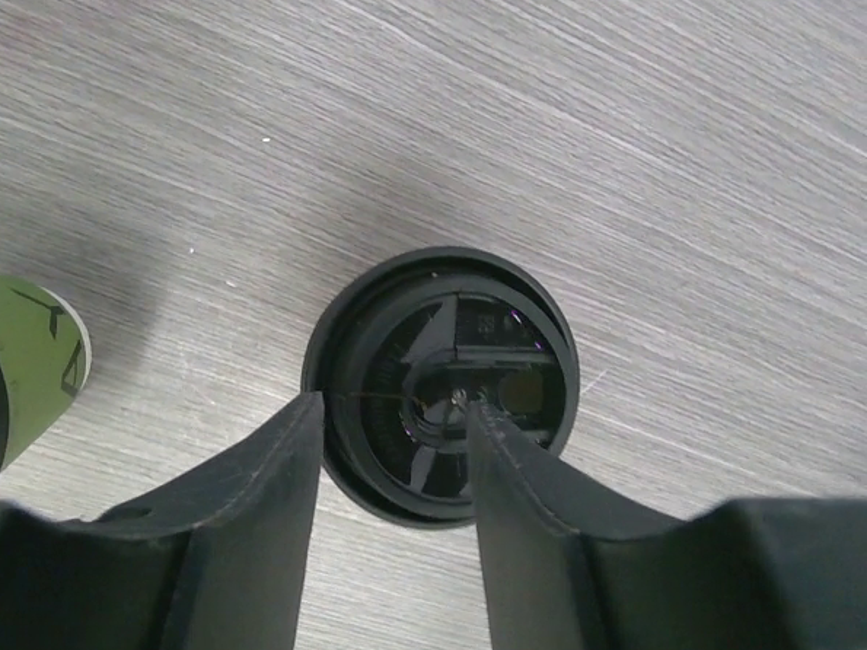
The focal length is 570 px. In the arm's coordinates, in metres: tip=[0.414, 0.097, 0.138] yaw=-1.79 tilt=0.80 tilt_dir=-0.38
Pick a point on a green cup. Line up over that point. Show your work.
Green cup: at (13, 359)
Going straight down, the gripper lands at: (385, 403)
Offset right in the picture ≈ -0.107 m
Offset up in the picture ≈ 0.011 m
Picture right, in the arm's axes = (cos(yaw), sin(yaw)) = (cos(-1.79), sin(-1.79)) = (-0.217, -0.976)
Picture up, in the arm's axes = (-sin(yaw), cos(yaw)) = (0.976, -0.217)
Move = offset right · picture right + offset up · picture up = -0.107 · (-0.217, -0.976) + 0.011 · (0.976, -0.217) = (0.034, 0.102) m
Goal = tip + move = (0.414, 0.097) + (0.034, 0.102) = (0.448, 0.199) m
Length of the move = √(0.034² + 0.102²) = 0.108 m
Lined up to begin with (within 0.02 m)? 0.108 ≥ 0.02, so no
